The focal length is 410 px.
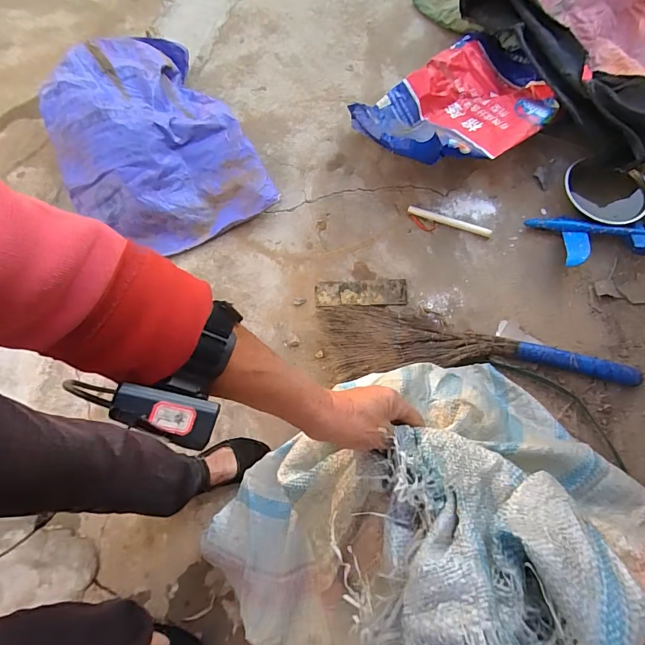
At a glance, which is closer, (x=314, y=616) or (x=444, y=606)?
(x=444, y=606)

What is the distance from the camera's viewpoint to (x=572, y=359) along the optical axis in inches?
35.46

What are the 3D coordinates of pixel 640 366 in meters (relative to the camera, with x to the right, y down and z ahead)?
(0.756, 0.102, 0.904)

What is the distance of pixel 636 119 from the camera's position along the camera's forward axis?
3.062 feet

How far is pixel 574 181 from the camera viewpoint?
1098mm

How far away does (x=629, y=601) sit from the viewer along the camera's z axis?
0.31 meters

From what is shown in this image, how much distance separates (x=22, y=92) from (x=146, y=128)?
2.673 ft

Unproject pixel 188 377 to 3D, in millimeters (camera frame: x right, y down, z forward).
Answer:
(-96, 39, 316)

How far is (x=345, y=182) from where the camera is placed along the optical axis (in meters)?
1.20

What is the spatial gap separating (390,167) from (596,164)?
0.58 metres

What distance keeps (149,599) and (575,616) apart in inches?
34.93

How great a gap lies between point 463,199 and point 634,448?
74.7cm

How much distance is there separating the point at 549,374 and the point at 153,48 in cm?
147.1

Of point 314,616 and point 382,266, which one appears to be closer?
point 314,616

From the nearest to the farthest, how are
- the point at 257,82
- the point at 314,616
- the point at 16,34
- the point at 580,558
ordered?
the point at 580,558, the point at 314,616, the point at 257,82, the point at 16,34

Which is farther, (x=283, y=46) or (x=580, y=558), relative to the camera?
(x=283, y=46)

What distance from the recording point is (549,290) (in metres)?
1.00

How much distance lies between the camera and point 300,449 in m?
0.55

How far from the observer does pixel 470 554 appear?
28.8 cm

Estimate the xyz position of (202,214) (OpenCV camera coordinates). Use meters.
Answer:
(-0.339, -0.318, 1.207)

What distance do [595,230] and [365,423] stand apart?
986mm

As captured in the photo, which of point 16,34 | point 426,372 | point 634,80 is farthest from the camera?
point 16,34

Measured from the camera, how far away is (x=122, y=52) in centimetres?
122.3
